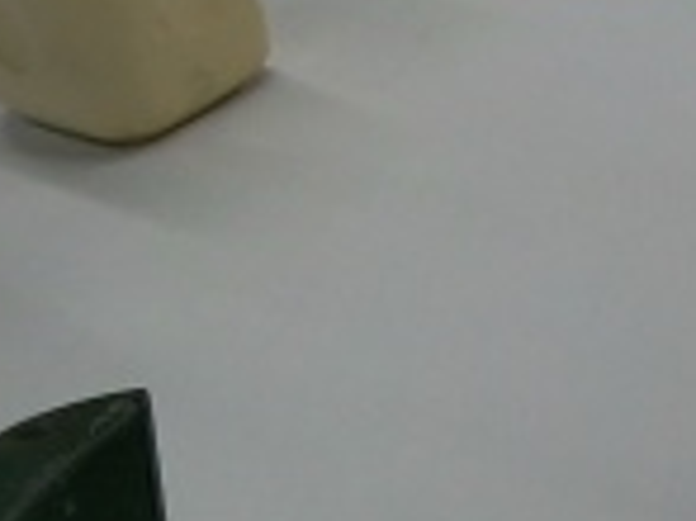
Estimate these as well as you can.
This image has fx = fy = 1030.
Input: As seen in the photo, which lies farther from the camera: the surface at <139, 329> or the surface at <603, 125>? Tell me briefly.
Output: The surface at <603, 125> is the farther one.
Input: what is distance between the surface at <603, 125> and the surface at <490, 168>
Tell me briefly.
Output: That's roughly 4.5 cm.
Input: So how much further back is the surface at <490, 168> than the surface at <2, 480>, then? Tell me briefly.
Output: Around 24.6 cm, I think.
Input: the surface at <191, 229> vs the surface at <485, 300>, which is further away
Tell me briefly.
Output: the surface at <191, 229>
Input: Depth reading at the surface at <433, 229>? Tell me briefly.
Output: Maybe 30.1 cm.
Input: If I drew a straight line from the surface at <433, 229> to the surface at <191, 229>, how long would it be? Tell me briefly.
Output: ~7.2 cm
